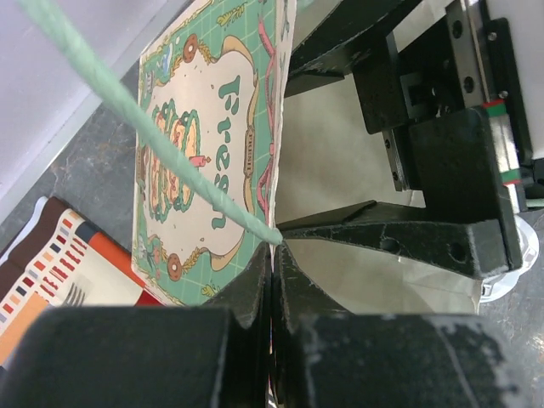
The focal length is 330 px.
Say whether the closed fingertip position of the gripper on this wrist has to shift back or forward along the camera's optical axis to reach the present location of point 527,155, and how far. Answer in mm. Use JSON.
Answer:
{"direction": "back", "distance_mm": 35}

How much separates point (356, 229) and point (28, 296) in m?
0.463

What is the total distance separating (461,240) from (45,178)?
0.503 m

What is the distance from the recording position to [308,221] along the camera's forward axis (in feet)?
0.617

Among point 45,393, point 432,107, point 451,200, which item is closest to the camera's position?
point 45,393

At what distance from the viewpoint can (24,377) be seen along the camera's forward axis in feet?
0.096

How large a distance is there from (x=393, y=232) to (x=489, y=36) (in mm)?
82

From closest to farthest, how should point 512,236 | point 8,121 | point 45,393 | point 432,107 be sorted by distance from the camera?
point 45,393 → point 512,236 → point 432,107 → point 8,121

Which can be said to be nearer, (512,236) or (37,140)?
(512,236)

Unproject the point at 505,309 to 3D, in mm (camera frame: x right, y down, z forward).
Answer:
(295, 135, 425)

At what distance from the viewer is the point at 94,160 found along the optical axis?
0.448 m

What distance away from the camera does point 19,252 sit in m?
0.432

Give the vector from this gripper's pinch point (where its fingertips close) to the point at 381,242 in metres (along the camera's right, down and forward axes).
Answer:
(0.050, -0.001, 0.005)

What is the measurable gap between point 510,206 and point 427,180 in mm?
39

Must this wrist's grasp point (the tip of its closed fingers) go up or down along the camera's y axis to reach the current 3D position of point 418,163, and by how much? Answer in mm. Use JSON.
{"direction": "up", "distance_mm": 38}

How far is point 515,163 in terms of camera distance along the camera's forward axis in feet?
0.383

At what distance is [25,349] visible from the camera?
31 mm

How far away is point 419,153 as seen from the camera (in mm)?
152

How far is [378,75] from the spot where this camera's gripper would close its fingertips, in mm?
105

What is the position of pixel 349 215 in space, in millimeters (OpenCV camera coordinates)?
(38, 5, 173)

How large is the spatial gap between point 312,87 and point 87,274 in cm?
39.0

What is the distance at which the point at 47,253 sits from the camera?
434 millimetres

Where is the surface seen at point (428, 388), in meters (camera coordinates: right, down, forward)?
(0.013, 0.016, 0.029)

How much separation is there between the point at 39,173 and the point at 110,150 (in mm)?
101

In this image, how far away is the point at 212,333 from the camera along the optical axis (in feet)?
0.106

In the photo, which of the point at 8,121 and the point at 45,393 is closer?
the point at 45,393

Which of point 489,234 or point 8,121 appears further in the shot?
point 8,121
